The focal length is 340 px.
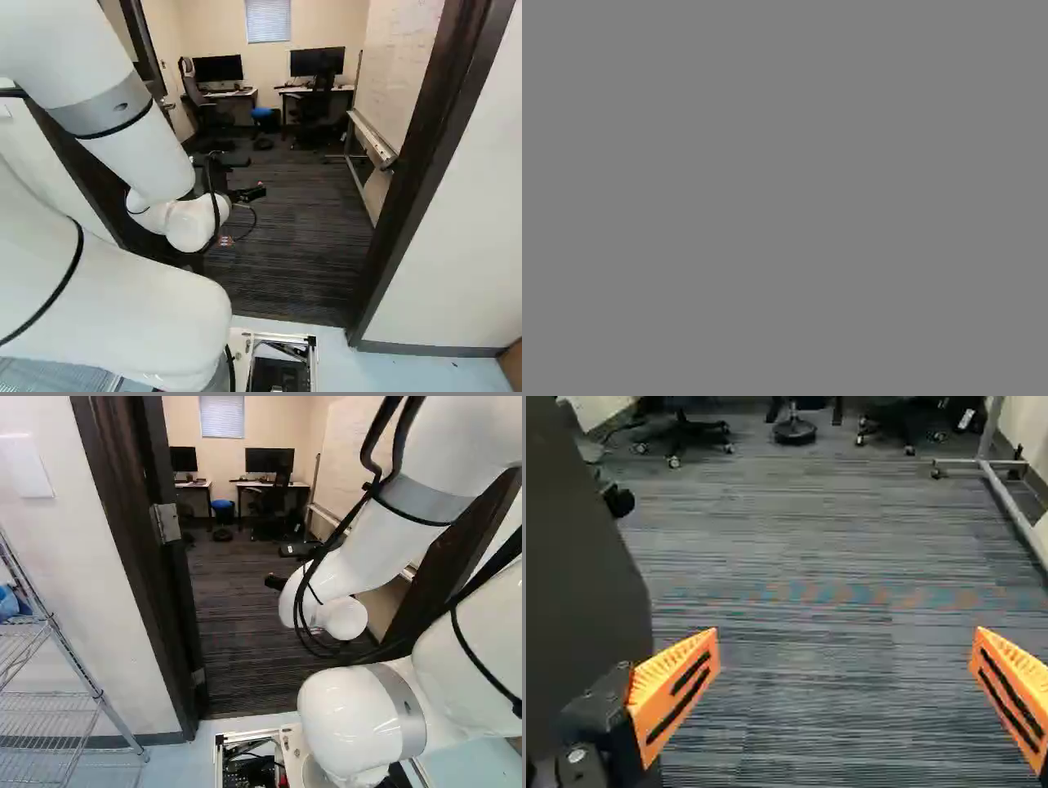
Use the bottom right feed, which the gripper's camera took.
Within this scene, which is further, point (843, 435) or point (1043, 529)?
point (843, 435)

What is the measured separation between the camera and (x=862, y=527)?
1637 mm

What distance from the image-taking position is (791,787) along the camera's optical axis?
917 millimetres

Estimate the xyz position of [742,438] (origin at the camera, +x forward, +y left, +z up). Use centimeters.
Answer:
(250.5, 32.7, 114.6)

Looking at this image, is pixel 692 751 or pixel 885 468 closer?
pixel 692 751

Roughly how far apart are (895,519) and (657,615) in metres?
1.162

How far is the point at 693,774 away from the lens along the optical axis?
3.176 feet

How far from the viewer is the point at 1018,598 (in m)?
1.233

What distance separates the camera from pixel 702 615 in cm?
134.3

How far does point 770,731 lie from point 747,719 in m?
0.082

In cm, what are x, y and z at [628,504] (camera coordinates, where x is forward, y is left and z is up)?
(185.3, 80.9, 46.2)

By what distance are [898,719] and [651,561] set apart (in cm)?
120.4

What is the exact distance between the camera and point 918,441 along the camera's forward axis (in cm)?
230.0

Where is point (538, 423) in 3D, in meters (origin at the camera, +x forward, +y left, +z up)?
(0.751, 0.513, 0.353)

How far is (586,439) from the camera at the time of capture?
95.63 inches

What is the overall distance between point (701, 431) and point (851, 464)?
1.165 meters

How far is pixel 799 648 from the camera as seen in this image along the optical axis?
3.920 feet

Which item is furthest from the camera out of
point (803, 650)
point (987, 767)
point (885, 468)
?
point (885, 468)

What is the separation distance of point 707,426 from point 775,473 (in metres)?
0.809

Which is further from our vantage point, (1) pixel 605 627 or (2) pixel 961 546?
(2) pixel 961 546

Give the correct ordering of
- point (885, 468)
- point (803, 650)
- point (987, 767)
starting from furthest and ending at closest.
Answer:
point (885, 468) > point (803, 650) > point (987, 767)

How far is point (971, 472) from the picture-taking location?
193.8 centimetres

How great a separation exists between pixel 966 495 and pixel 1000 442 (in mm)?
781
